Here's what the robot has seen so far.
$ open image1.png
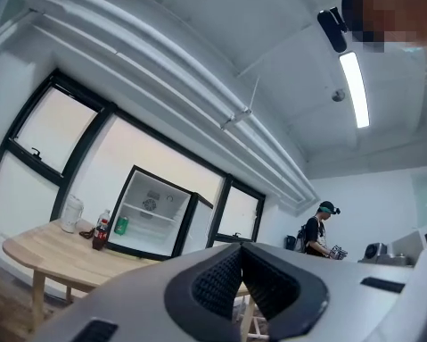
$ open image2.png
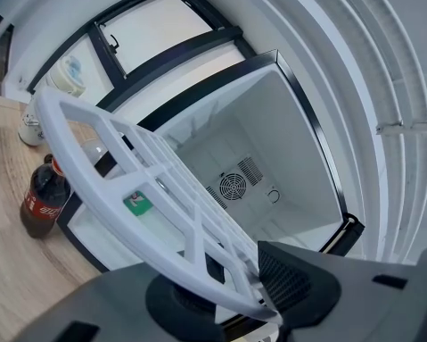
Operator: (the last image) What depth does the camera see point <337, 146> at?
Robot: 2ft.
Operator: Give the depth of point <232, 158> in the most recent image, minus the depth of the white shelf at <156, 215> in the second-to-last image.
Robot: -2ft.
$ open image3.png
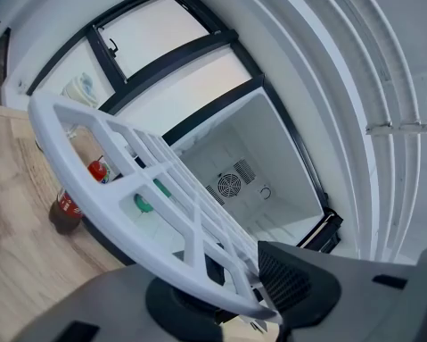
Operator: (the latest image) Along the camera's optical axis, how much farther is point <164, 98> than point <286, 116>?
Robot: 2ft.
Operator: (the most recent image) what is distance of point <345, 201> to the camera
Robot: 3ft.
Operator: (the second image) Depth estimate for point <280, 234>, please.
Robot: 1ft.
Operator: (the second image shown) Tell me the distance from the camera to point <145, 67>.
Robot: 2ft.
